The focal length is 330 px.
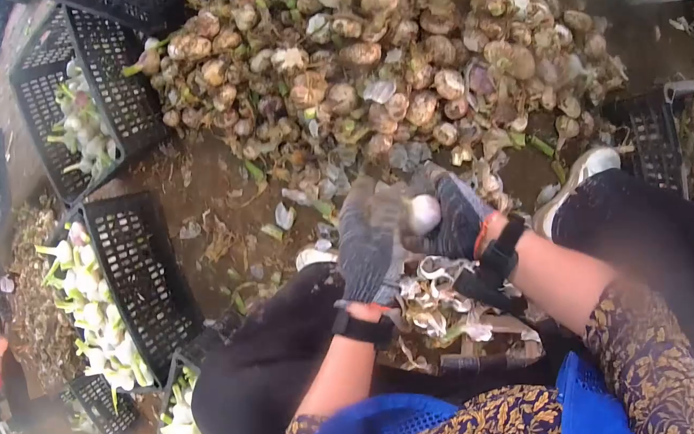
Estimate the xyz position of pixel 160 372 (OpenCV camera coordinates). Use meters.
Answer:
(-0.427, 0.338, 0.599)

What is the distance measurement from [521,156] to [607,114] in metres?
0.22

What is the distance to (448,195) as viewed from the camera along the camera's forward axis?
357 mm

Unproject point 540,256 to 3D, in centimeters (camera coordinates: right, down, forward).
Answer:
(19.5, 3.7, 29.1)

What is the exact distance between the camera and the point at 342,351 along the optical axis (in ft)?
0.98

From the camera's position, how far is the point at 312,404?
11.49 inches

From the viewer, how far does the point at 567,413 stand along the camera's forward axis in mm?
172

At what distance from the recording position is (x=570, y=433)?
6.06 inches

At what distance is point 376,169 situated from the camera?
1.988ft

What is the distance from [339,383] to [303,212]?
406mm

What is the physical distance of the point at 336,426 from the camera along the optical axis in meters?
0.25

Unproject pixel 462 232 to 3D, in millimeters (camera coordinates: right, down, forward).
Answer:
(126, 16, 346)

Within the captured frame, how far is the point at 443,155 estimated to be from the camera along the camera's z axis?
57.8 cm

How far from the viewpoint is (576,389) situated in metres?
0.19

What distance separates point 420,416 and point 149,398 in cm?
111.2
